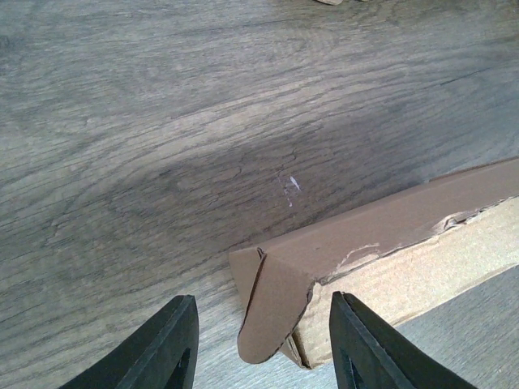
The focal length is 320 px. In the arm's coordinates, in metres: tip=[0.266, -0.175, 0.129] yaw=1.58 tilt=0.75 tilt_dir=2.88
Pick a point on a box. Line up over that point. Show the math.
Box: pixel (384, 242)
Going straight down, the gripper lands at: (248, 308)
Gap right in the picture ≈ 0.037 m
Gap up in the picture ≈ 0.021 m
Picture right, in the arm's axes = (cos(yaw), sin(yaw)) = (cos(1.58), sin(1.58)) = (-0.009, 1.000)
Picture up, in the arm's axes = (-sin(yaw), cos(yaw)) = (-1.000, -0.009)
Move = gap right × picture right + gap up × picture up = 0.037 × (-0.009, 1.000) + 0.021 × (-1.000, -0.009) = (-0.021, 0.037) m
Goal = tip + move = (0.266, -0.175) + (-0.021, 0.037) = (0.245, -0.138) m
Distance to move = √((-0.021)² + 0.037²) = 0.043 m
Lined up before the move (within 0.02 m)? 0.043 ≥ 0.02, so no
